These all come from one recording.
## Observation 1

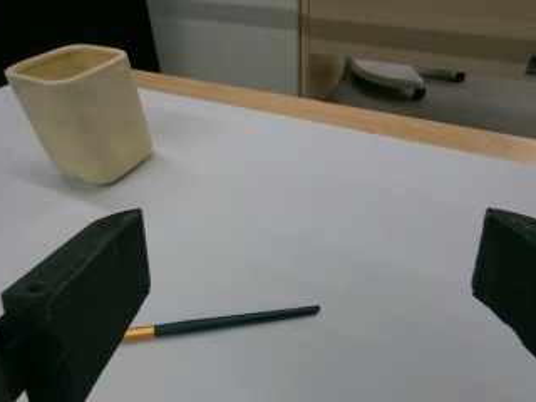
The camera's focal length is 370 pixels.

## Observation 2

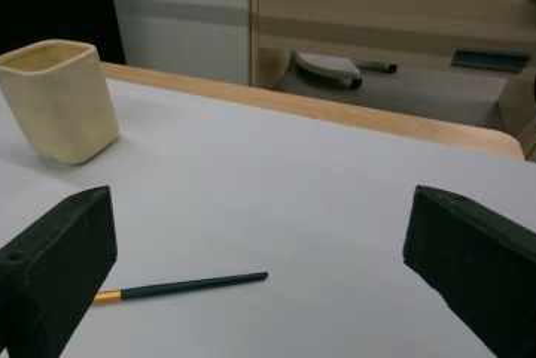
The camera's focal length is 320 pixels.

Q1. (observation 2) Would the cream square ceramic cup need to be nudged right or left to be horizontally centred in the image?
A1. right

